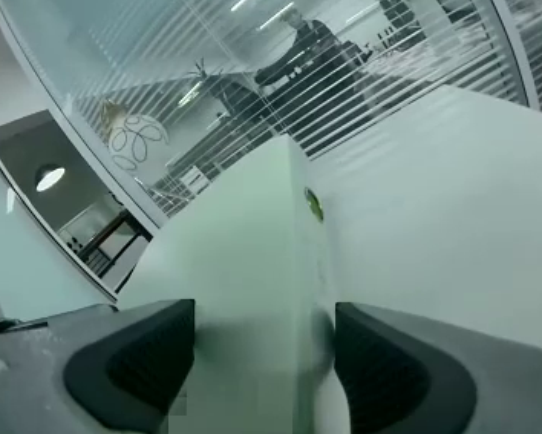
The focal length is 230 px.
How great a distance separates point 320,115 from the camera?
0.45 meters

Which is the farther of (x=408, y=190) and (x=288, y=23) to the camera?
(x=288, y=23)

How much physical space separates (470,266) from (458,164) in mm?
128

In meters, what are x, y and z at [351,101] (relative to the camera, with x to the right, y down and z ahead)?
(0.166, -0.232, 0.425)

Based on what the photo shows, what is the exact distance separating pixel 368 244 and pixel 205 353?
0.620 ft

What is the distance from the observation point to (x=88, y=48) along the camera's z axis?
0.43 meters

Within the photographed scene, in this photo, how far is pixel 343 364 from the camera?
8.3cm

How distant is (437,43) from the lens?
32.5 centimetres

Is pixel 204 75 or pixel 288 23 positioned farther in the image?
pixel 204 75

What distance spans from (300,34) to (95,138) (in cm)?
64.9

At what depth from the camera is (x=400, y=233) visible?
0.21m

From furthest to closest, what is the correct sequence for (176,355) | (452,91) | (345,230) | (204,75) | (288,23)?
(204,75) → (288,23) → (452,91) → (345,230) → (176,355)

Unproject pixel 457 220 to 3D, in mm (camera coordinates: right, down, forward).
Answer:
(165, 6, 175)

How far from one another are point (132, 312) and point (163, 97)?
573 millimetres

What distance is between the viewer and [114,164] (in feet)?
2.05

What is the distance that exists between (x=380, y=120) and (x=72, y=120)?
2.838 feet

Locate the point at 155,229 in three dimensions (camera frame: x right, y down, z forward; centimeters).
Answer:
(-38.1, 4.5, 71.9)

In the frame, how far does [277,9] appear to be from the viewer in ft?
1.15

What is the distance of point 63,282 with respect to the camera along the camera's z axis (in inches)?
41.90

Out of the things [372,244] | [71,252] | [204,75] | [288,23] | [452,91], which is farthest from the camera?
[71,252]

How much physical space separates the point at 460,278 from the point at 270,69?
46.9 centimetres

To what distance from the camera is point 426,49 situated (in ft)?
1.11
